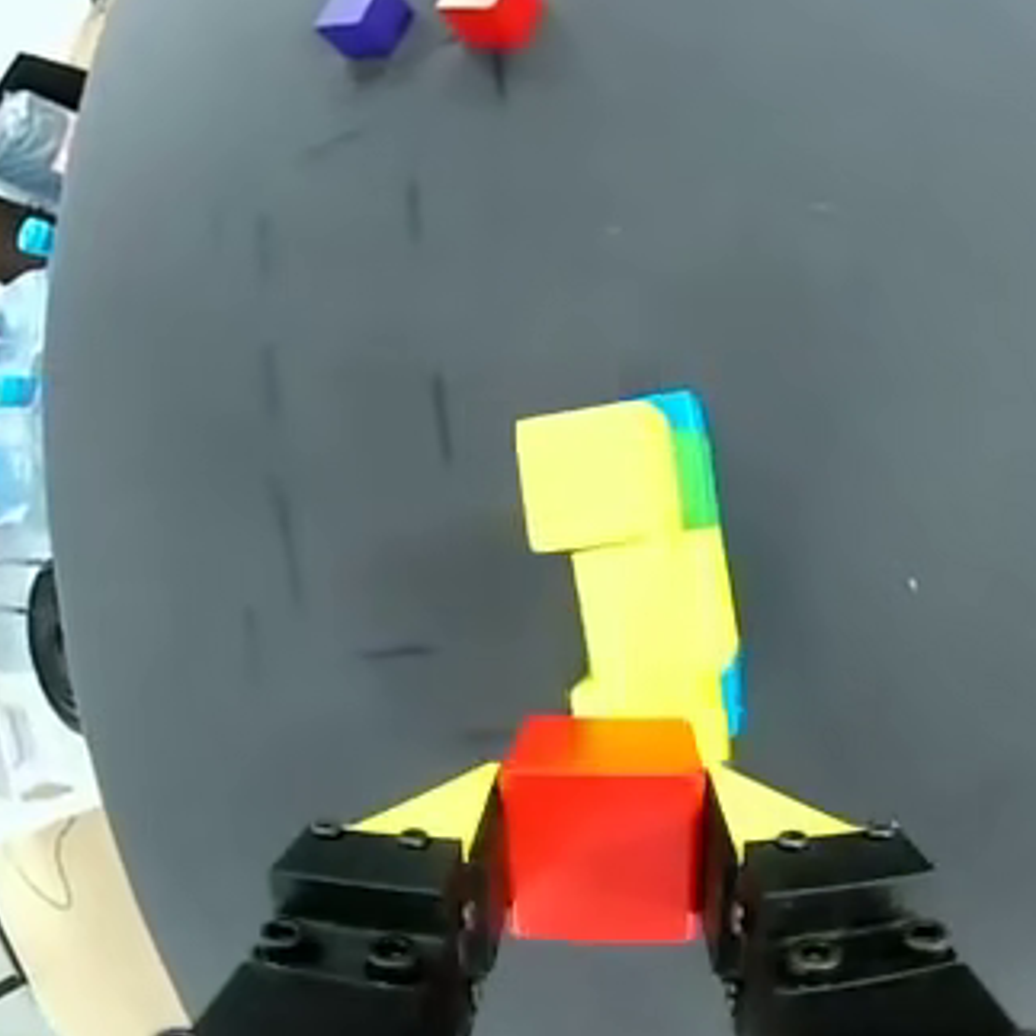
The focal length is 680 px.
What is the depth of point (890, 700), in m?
0.214
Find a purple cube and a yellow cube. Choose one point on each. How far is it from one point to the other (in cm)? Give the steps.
Purple cube: pixel (364, 20), depth ≈ 23.3 cm
Yellow cube: pixel (601, 485), depth ≈ 14.5 cm
Offset across the image ≈ 24.5 cm
Depth offset = 23.3 − 14.5 = 8.8 cm
Distance = √(offset across the image² + depth offset²) = √(24.5² + 8.8²) = 26.0 cm
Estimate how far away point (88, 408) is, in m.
0.310
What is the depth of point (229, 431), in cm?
27.9
